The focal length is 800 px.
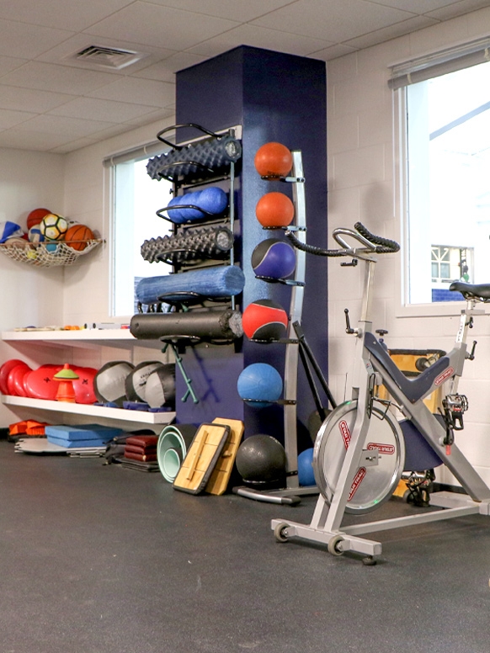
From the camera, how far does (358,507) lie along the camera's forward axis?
12.1 ft

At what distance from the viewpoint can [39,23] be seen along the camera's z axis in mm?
4863

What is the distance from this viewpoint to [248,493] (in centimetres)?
477

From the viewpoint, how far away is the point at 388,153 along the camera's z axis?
5.17 m

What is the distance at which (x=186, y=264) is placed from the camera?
5.51 metres

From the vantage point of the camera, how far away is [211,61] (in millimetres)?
5492

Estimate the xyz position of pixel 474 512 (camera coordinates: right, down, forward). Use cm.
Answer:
(120, 97, 420)

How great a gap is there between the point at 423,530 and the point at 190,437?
5.84 ft

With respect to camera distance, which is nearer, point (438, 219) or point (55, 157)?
point (438, 219)

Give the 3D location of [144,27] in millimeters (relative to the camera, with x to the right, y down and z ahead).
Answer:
(-622, -1850, 4957)

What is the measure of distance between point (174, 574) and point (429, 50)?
3.48m

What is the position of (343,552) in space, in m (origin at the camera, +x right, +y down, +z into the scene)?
(0.44, 1.00, 3.56)

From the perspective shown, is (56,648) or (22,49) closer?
(56,648)

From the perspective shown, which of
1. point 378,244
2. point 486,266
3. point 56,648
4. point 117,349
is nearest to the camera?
point 56,648

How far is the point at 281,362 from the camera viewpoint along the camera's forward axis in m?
5.24

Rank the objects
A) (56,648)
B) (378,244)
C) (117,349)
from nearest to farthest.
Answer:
1. (56,648)
2. (378,244)
3. (117,349)

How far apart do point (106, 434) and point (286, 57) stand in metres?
3.51

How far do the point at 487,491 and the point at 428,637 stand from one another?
187 cm

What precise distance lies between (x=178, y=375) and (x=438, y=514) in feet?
7.45

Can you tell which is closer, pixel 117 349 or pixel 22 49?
pixel 22 49

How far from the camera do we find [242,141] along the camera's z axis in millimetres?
5148

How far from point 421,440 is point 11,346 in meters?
5.26

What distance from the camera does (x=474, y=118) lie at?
4.88 meters
